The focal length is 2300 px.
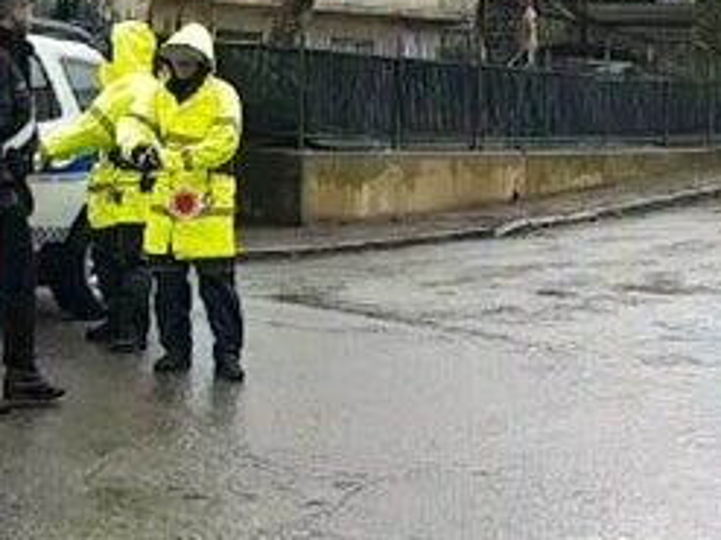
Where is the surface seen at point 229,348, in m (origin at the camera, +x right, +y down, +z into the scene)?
(-0.66, 0.40, 11.60)

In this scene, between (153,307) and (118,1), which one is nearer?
(153,307)

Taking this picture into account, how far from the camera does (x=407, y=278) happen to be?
1732cm

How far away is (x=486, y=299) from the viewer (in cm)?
1613

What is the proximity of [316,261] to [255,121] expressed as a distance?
300 cm

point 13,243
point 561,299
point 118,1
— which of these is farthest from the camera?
point 118,1

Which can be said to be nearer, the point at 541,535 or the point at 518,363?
the point at 541,535

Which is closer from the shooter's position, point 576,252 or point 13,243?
point 13,243

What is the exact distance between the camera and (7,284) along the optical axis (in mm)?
10351

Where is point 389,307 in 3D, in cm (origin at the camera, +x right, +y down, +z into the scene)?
(19, 25, 1526)

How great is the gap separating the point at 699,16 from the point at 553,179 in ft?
25.5

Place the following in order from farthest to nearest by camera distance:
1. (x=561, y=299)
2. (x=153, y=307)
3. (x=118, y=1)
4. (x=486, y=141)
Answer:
(x=118, y=1)
(x=486, y=141)
(x=561, y=299)
(x=153, y=307)

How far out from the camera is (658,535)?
860cm

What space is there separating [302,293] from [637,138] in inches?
550

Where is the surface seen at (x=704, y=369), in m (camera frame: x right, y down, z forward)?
(1.99, 0.57, 13.23)

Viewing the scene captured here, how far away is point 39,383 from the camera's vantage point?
10.6 metres

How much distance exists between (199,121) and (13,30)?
1.43 m

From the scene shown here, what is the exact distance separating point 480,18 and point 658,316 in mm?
23466

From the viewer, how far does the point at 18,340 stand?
10.4 metres

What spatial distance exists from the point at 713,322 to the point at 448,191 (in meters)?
8.28

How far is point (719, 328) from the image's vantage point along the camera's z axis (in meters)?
15.3

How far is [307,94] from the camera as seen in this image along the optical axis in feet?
70.0

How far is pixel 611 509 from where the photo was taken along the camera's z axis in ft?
29.6
